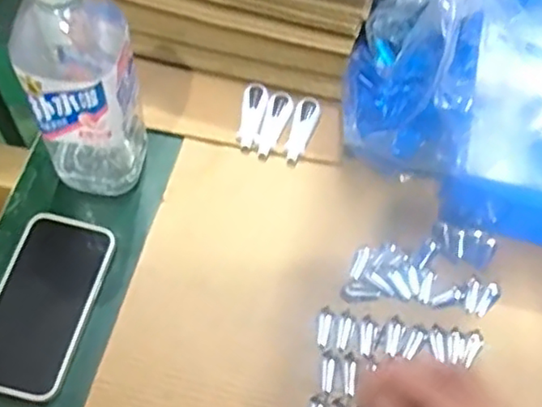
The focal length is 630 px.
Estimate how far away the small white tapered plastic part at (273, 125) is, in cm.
65.8
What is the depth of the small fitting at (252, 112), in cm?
66.2
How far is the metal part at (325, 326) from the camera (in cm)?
57.3
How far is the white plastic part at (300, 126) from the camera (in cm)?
66.0
